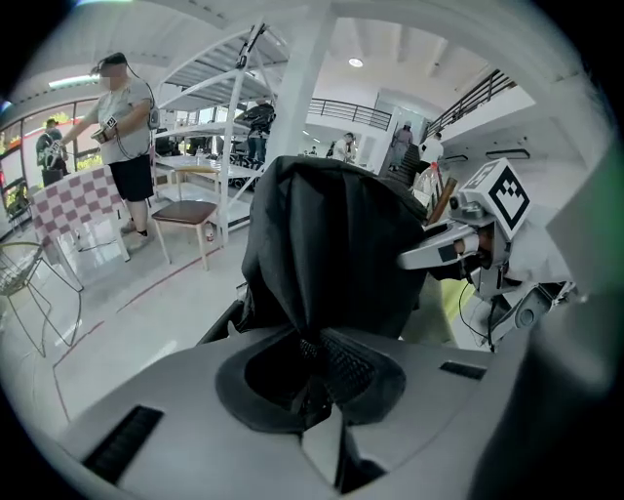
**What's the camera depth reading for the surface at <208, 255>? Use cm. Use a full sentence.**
The scene depth at the surface at <208, 255> is 115.5 centimeters.

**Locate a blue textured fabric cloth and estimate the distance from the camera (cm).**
I don't see any blue textured fabric cloth in this image.

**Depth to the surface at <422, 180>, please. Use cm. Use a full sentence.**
In this image, the depth of the surface at <422, 180> is roughly 52.1 centimeters.

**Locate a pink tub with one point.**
I can't find the pink tub in this picture.

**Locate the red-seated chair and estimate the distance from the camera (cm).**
<186, 214>, 79.5 centimeters

